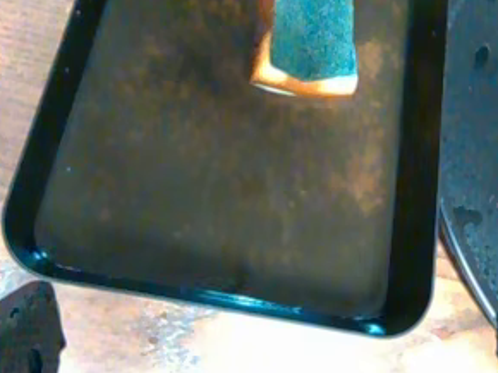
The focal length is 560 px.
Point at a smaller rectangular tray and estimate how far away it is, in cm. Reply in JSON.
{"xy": [191, 184], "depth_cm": 27.4}
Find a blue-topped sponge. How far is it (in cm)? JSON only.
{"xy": [311, 2], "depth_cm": 29.3}
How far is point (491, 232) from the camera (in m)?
0.309
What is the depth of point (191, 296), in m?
0.255
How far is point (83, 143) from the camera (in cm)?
26.6
